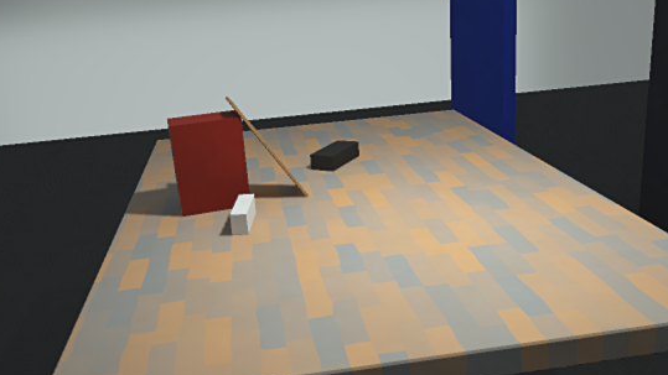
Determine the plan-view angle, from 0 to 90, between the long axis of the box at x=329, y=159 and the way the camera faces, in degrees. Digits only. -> 30
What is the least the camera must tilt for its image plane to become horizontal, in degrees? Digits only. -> 72
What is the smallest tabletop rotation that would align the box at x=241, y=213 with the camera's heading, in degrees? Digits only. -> 2
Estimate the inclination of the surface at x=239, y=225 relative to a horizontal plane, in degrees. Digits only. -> 90
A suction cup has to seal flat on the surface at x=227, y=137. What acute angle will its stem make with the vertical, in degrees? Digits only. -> 90
